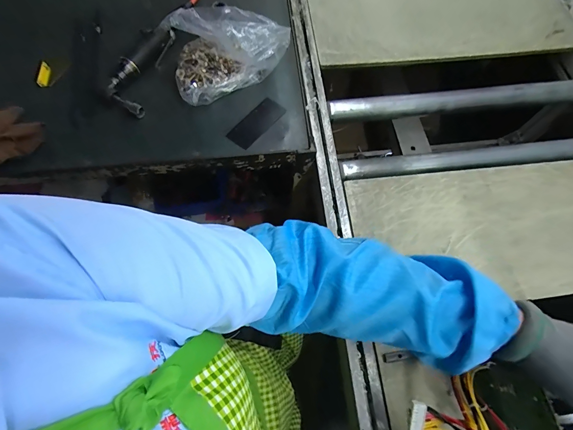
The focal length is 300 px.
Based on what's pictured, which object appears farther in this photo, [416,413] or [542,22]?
[542,22]

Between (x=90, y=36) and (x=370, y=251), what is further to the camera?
(x=90, y=36)

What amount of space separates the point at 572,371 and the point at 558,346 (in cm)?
2.0

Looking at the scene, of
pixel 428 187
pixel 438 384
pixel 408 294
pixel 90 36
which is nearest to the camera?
pixel 408 294

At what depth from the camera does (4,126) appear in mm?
549

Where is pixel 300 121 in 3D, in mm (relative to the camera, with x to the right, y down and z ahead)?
(27, -181, 589)

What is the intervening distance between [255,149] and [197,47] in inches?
9.73

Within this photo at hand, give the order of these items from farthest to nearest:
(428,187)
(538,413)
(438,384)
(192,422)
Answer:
(428,187), (438,384), (538,413), (192,422)

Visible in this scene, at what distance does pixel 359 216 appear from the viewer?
20.74 inches

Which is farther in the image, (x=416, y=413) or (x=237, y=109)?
(x=237, y=109)

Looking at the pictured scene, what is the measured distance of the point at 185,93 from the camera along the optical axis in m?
0.588

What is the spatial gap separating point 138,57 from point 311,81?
1.148 feet

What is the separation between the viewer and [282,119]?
0.591m

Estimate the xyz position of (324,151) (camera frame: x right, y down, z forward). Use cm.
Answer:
(7.3, -12.0, 57.7)

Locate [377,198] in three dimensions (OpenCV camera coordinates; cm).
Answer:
(16.2, -3.0, 54.0)

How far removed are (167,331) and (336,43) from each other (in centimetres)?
69.0

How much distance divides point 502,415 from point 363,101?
0.562 metres

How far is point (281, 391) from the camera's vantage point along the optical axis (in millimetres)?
488

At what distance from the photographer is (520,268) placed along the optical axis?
19.56 inches

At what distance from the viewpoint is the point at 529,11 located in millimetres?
724

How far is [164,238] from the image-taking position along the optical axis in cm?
21.1

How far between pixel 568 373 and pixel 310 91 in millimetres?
569

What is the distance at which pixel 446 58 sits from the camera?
661 mm
